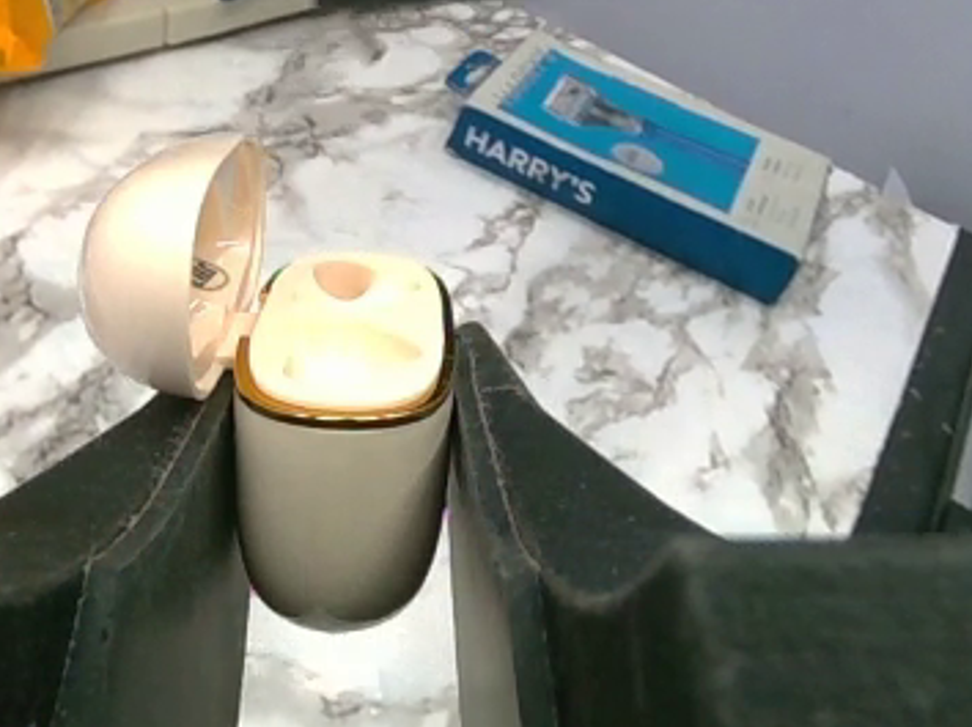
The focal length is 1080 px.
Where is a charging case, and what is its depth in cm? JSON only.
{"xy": [333, 347], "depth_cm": 11.2}
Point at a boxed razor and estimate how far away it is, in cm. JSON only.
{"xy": [567, 122], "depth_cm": 58.3}
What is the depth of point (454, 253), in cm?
52.3
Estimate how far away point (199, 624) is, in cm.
9.9
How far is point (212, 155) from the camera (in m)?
0.118
